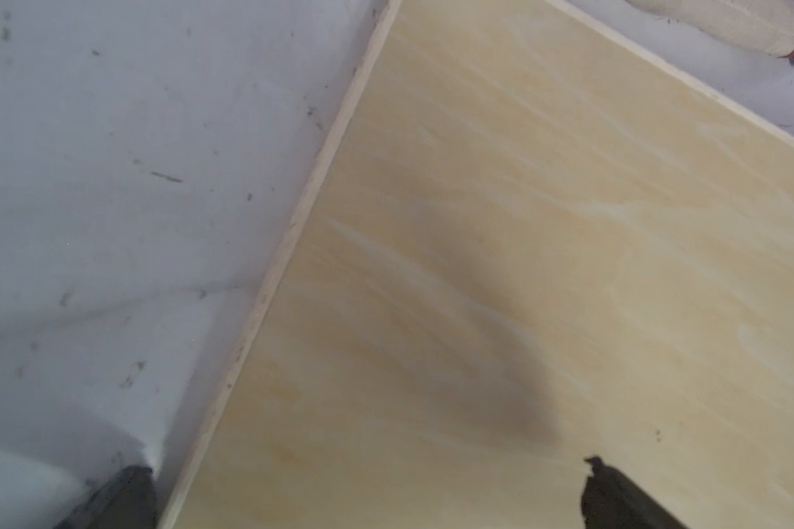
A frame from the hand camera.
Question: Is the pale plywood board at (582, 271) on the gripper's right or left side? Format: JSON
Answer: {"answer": "right"}

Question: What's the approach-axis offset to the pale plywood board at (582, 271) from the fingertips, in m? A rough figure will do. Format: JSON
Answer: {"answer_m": 0.05}

